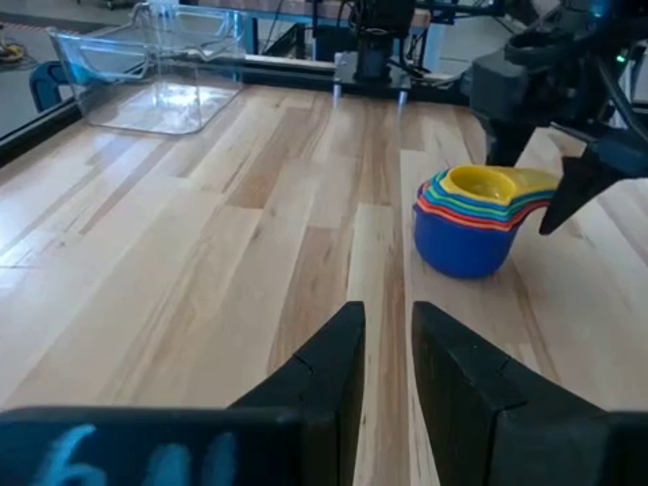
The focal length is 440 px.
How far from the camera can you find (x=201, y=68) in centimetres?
55.5

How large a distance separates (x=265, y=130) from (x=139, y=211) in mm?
227

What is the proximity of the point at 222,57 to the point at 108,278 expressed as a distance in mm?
409

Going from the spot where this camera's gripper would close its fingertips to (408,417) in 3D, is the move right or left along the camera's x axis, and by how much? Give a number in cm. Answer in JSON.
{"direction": "right", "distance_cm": 3.1}

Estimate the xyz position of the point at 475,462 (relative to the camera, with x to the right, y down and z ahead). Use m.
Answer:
(0.023, 0.034, 0.065)

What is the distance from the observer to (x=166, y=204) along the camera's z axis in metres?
0.42

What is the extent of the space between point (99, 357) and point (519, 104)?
0.31 meters

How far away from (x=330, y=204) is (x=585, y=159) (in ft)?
0.75

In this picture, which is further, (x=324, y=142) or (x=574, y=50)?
(x=324, y=142)

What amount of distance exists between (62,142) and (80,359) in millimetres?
344

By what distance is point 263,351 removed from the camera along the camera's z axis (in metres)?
0.28

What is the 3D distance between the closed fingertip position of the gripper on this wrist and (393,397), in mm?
168

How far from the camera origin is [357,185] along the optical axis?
46.8 cm

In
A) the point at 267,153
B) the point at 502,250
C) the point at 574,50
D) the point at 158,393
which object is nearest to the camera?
the point at 158,393

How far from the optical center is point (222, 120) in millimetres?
599

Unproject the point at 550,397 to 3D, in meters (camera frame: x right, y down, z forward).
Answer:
(0.032, 0.022, 0.060)

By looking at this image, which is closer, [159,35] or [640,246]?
[640,246]

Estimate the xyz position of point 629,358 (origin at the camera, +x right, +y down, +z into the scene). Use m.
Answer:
(0.212, 0.080, 0.286)

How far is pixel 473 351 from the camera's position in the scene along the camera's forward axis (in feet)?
0.25

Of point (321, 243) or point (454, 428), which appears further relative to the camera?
point (321, 243)

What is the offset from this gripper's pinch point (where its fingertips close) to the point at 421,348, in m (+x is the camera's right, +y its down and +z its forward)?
(0.003, 0.003, -0.016)

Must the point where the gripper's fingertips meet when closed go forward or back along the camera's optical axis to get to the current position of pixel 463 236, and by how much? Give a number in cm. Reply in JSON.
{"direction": "forward", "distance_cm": 21.0}

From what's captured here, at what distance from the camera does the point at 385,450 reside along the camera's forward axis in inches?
9.10

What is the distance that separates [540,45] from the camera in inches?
11.75

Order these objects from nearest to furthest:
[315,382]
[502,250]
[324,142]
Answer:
[315,382], [502,250], [324,142]

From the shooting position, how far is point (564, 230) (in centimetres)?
41.4

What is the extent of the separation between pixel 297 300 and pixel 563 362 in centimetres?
18.8
